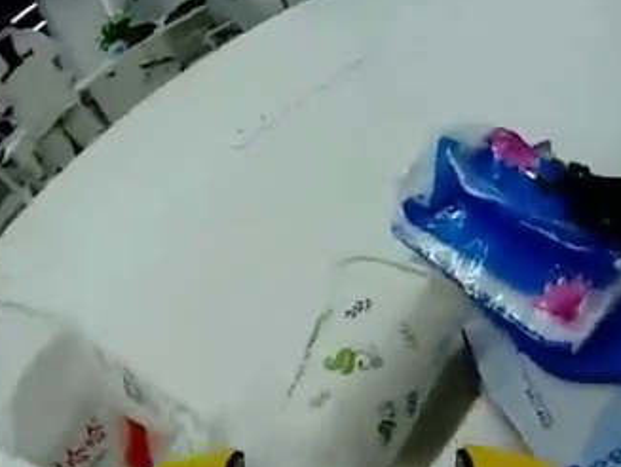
Is the white bench at (489, 52) less than 200 mm from the camera?
no

I'd like to know the distance between the white bench at (489, 52) and the paper cup at (375, 355). (in millimetres) Use a full sentence.
Measured in 3D, the distance from the white bench at (489, 52) to the paper cup at (375, 355) is 437 mm.

the depth at the paper cup at (375, 355) in millimetres? Use a full sentence.
The distance between the lens and the paper cup at (375, 355) is 145 mm.

What's the camera depth reading for the spot at pixel (76, 50) in millimetres? Use a full sentence.
The distance from the camera to the spot at pixel (76, 50) is 4503 mm.

In this image, which is closer: the spot at pixel (236, 447) or the spot at pixel (35, 204)? Use a full sentence.
Between the spot at pixel (236, 447) and the spot at pixel (35, 204), the lens is nearest to the spot at pixel (236, 447).

Which is further off, the spot at pixel (147, 261) or the spot at pixel (386, 401)? Use a full sentence.
Checking the spot at pixel (147, 261) against the spot at pixel (386, 401), the farther from the camera turns out to be the spot at pixel (147, 261).

Depth estimate for the spot at pixel (264, 29), please. (in millimetres) Use a full sentence.
The distance from the camera to the spot at pixel (264, 29) is 935 mm.

In three-dimensional space, how far apart are the spot at pixel (236, 447) and the spot at pixel (386, 401) in millimetres? Use a full sentence.
Measured in 3D, the distance from the spot at pixel (236, 447) to the spot at pixel (386, 401) is 109 mm.

